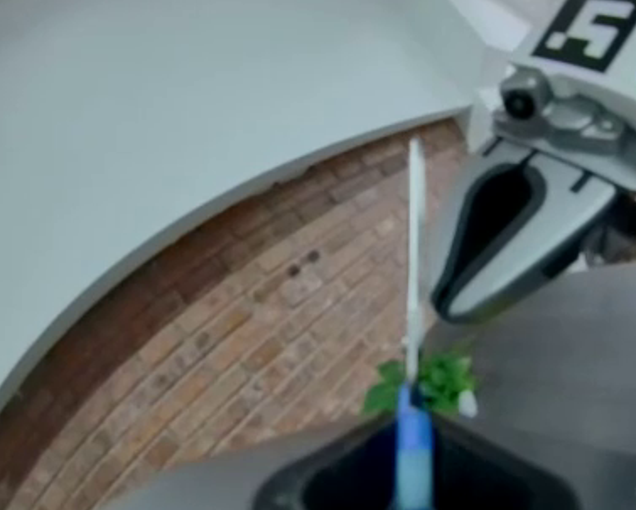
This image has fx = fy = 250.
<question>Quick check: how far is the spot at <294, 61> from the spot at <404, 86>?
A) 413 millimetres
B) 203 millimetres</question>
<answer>A</answer>
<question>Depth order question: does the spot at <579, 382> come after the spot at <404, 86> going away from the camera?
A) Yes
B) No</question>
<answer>B</answer>
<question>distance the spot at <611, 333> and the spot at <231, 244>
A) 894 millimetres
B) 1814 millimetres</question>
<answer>A</answer>
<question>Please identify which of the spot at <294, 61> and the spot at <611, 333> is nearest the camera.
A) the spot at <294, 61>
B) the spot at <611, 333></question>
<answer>B</answer>
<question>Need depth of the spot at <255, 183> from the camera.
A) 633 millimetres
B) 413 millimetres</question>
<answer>A</answer>
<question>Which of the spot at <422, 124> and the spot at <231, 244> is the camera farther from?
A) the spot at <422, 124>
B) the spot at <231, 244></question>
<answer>A</answer>
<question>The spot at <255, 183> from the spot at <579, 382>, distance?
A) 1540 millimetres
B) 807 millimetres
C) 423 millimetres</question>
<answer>B</answer>
